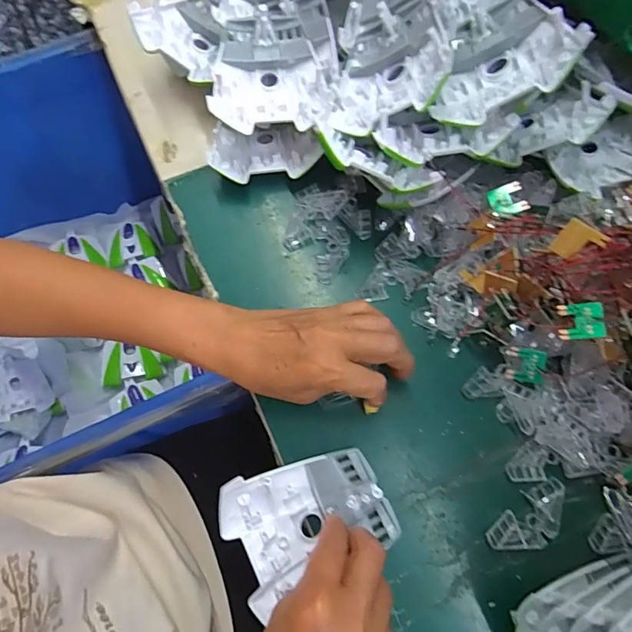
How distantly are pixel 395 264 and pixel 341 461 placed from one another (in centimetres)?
17.2

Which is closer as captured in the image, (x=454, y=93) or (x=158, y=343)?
(x=158, y=343)

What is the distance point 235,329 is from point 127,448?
28.5 centimetres

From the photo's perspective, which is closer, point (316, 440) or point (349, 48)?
point (316, 440)

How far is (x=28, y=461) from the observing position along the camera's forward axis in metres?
0.388

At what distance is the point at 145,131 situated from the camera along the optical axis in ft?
1.435

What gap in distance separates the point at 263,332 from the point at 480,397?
17.9 centimetres

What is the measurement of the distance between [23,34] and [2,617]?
722 millimetres

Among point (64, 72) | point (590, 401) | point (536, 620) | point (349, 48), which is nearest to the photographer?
point (536, 620)

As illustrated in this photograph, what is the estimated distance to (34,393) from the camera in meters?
0.716

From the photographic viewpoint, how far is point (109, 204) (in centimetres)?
79.2

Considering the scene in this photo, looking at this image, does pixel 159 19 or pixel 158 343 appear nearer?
pixel 158 343

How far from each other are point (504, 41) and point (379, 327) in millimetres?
238

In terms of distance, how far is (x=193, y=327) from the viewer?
0.310 metres

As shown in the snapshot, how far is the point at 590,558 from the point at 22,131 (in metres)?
0.805

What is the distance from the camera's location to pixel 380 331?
305 millimetres

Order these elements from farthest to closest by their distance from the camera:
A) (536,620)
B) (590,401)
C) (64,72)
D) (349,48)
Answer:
1. (64,72)
2. (349,48)
3. (590,401)
4. (536,620)

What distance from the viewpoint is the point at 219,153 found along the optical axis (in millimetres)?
401

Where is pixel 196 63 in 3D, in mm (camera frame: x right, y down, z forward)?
(-112, -237, 411)

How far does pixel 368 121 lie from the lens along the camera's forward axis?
0.348m

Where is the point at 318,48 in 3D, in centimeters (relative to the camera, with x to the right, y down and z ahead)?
(0.2, -23.9, 39.1)

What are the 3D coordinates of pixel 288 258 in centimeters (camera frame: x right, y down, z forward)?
(-2.4, -5.1, 38.8)

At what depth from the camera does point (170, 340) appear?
308mm
